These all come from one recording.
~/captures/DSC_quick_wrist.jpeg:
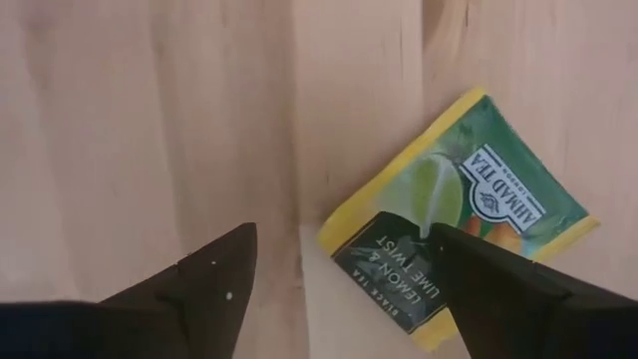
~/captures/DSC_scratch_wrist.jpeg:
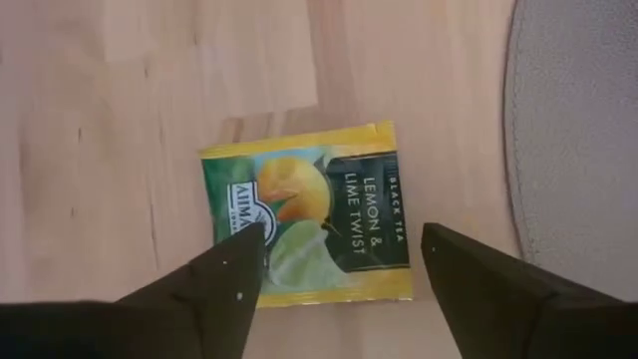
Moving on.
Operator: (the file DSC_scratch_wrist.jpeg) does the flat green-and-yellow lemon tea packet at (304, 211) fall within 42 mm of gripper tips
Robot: Yes
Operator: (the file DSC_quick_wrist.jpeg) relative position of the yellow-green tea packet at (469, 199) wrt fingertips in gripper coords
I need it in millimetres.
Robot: Right 41 mm, then up 12 mm, then forward 5 mm
